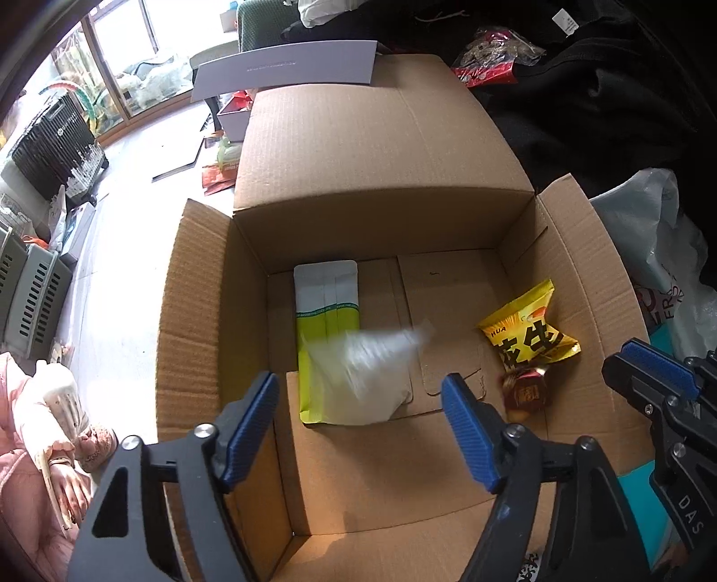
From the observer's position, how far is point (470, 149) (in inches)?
7.14

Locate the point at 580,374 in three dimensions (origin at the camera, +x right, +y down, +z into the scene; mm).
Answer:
(165, 52, 149)

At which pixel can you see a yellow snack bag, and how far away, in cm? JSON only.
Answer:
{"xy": [529, 331], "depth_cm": 17.2}

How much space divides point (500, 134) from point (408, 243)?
0.141 metres

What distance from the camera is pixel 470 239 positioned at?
23.3 cm

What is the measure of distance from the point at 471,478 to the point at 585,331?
0.143m

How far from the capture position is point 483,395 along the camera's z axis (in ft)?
0.649

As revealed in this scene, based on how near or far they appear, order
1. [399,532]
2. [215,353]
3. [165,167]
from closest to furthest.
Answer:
[215,353]
[399,532]
[165,167]

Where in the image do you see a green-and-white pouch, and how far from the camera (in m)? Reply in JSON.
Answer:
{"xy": [327, 309], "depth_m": 0.218}

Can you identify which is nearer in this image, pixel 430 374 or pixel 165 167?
pixel 430 374

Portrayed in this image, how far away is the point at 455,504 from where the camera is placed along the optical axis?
0.544 feet

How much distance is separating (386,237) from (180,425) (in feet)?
0.624

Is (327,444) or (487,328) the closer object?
(327,444)

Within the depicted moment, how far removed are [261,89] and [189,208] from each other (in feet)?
0.624

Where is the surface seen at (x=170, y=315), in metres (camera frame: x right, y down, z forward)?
(-0.087, 0.006, 0.107)

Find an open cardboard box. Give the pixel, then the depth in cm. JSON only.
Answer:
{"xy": [381, 224], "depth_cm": 20.1}

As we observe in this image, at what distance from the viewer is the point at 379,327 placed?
0.220 metres

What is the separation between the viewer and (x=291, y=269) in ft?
0.767

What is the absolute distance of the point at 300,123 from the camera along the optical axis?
18.5 cm

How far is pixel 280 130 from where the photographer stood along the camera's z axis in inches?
7.22

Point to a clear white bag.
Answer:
(372, 376)
